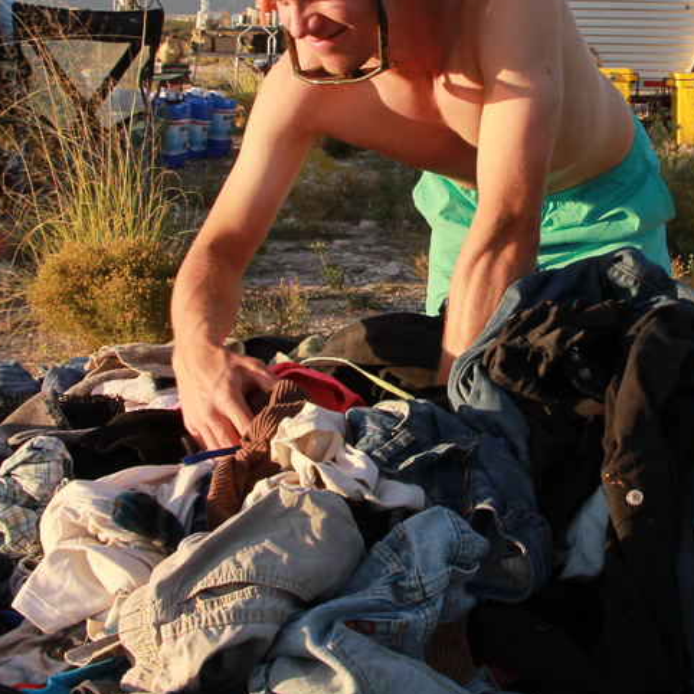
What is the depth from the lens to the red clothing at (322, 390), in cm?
198.0
